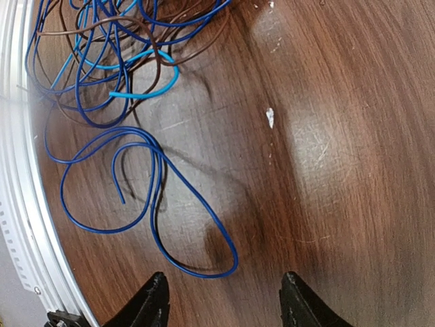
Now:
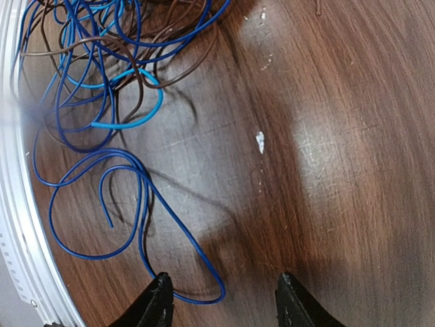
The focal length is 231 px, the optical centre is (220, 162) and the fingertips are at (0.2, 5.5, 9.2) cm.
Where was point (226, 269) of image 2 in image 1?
[237, 242]
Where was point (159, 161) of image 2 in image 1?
[173, 137]
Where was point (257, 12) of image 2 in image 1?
[266, 1]
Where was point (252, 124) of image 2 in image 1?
[262, 101]
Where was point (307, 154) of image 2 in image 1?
[313, 129]
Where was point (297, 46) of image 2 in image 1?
[303, 32]
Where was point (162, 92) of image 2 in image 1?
[178, 71]
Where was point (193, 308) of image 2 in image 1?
[203, 283]
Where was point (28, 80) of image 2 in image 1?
[41, 62]
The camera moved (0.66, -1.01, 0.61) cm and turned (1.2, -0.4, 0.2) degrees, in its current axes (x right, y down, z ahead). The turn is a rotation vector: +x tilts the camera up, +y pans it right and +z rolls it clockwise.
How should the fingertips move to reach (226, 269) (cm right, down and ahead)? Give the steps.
In image 1: (237, 242)
Lens distortion: too large to triangulate
Depth ~ 10.7 cm
Right of the camera ~ 0.3 cm
Down from the camera ~ 5.4 cm
From the fingertips = (right, down, depth) - fingertips = (0.3, 5.4, 10.7) - (0.2, 5.5, 9.2) = (0.1, -0.1, 1.5) cm
Between the fingers? maybe
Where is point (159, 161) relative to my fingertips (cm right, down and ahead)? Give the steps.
In image 1: (173, 137)
Lens distortion: small
Without the rotation = (173, 137) rotated by (-1.2, 0.4, -0.2) degrees = (175, 142)
Disparity in y = 142 - 161 = -19 px
Pixels from centre = 142 - 162 = -20 px
Depth = (focal length * move down - pixels from centre * move ahead) / disparity = (231 * (-1.01) - (-20) * 0.61) / (-19) = (-233.31 - (-12.2)) / (-19) = -221.11 / (-19) = 11.6 cm
Right of the camera = (x - centre x) * depth / focal length = (159 - 220) * 11.6 / 231 = -3.1 cm
Down from the camera = (y - centre y) * depth / focal length = (161 - 162) * 11.6 / 231 = -0.1 cm
From the fingertips = (right, down, depth) - fingertips = (-3.1, -0.1, 11.6) - (0.2, 5.5, 9.2) = (-3.3, -5.6, 2.4) cm
Between the fingers? no
